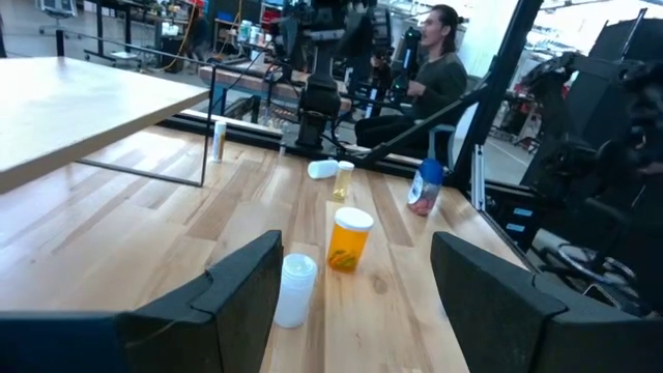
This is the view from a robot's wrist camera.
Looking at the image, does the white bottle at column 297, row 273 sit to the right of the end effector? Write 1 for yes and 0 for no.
0
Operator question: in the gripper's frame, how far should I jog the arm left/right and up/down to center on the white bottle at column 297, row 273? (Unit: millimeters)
Move 41 millimeters left and 111 millimeters down.
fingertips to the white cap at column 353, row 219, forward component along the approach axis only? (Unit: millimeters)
About 255 millimeters, forward only.
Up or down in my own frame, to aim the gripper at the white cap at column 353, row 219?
Move down.
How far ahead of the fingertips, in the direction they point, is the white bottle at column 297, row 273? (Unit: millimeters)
Roughly 150 millimeters.
